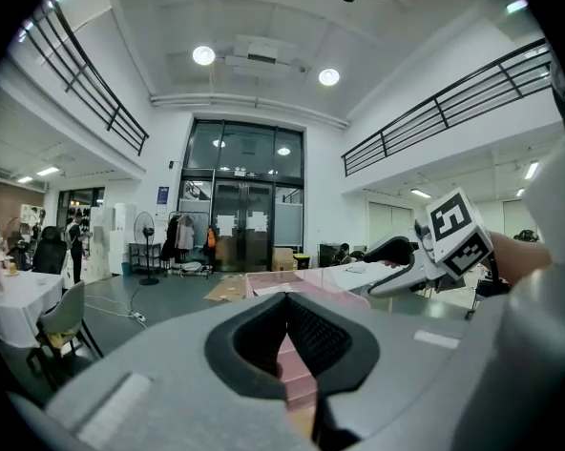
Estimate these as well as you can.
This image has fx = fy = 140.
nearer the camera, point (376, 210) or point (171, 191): point (171, 191)
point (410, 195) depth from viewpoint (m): 4.0
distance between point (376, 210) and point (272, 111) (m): 4.8
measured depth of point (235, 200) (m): 3.7
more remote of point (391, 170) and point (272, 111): point (272, 111)
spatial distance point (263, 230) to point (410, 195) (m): 5.2
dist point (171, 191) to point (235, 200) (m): 1.7
